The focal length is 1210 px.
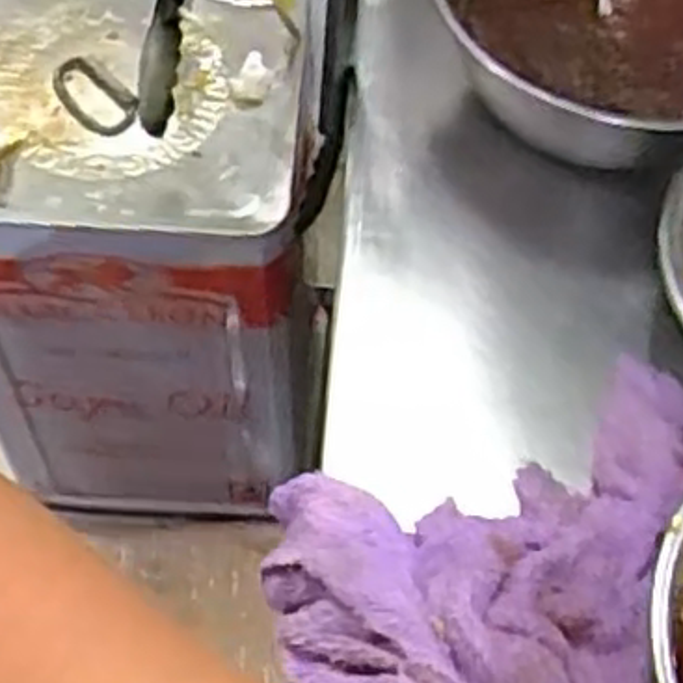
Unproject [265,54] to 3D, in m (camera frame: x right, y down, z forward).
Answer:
(-0.048, -0.177, 0.769)

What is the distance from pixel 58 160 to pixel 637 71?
35.5cm

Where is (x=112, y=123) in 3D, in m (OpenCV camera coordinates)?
(-0.139, -0.131, 0.746)

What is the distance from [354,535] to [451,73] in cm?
23.7

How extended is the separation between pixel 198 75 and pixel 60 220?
0.458 ft

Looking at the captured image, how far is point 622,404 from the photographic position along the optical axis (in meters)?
0.468

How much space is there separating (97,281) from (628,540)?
0.406 metres

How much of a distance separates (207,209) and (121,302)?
8.8 cm

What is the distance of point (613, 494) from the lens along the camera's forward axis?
43.4cm

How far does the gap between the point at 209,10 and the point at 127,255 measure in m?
0.193

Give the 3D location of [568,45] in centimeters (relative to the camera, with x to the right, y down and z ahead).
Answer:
(10.0, -12.9, 54.3)

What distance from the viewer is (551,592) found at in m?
0.403

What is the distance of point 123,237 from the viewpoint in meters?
0.693

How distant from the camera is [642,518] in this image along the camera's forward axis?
0.425 metres

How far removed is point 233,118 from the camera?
0.746 metres

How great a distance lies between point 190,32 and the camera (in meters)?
0.773

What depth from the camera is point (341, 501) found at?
442mm

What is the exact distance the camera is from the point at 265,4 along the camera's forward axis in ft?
2.627
